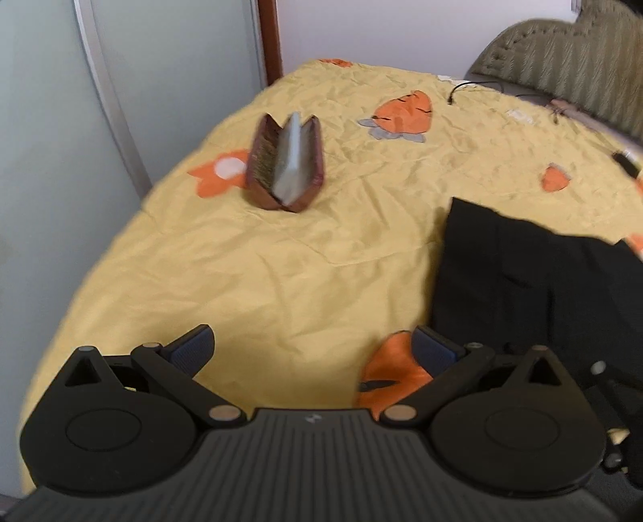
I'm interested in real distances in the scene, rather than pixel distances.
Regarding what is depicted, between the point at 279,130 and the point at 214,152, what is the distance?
3.39 inches

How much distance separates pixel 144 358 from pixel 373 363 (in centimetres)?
13.9

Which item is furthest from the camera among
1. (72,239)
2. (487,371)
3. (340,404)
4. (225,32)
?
(225,32)

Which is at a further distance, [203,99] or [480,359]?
[203,99]

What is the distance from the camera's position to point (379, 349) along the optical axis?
7.33 inches

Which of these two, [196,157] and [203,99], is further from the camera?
[203,99]

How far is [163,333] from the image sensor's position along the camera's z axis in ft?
0.640

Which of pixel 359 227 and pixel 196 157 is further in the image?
pixel 196 157

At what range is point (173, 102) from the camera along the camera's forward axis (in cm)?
61.8

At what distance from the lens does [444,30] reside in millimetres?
752

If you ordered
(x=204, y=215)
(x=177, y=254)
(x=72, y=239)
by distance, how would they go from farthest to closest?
1. (x=72, y=239)
2. (x=204, y=215)
3. (x=177, y=254)

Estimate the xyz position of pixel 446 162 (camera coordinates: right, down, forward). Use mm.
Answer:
(166, -115, 335)

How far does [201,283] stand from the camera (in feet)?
0.734

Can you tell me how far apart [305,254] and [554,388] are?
204 millimetres

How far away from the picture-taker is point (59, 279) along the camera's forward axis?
0.397 metres

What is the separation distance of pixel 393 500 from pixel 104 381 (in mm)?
78

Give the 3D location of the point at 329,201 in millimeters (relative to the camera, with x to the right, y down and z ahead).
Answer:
(16, -51, 285)

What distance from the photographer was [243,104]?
97.1 centimetres

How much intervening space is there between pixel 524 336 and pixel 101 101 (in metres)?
0.673

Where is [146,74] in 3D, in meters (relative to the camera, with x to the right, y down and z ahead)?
(-0.370, -0.398, 0.500)

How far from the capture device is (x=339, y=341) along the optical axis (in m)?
0.192

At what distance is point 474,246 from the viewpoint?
21.5cm

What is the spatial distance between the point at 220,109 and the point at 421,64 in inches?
28.70
